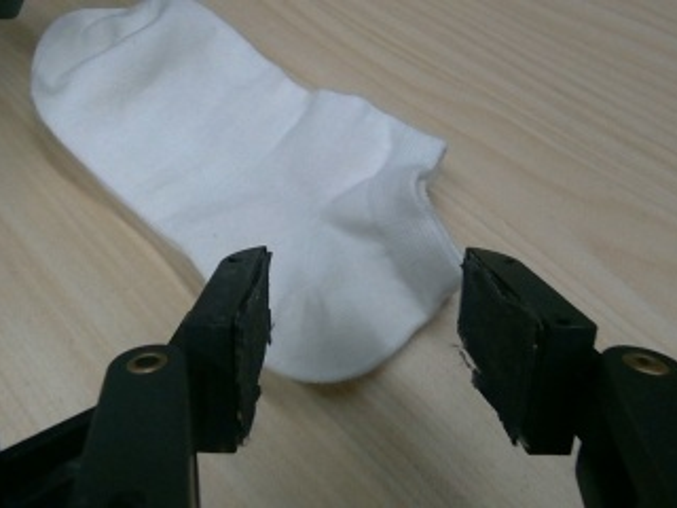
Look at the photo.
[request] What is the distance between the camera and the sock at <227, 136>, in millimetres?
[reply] 171
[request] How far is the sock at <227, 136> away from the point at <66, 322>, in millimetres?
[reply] 84
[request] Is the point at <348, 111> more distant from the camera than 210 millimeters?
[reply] No
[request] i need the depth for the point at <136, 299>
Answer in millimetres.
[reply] 148
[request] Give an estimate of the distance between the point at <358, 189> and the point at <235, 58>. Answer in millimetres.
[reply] 82
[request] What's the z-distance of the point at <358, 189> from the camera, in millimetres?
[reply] 151
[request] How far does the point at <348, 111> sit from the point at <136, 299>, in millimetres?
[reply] 96
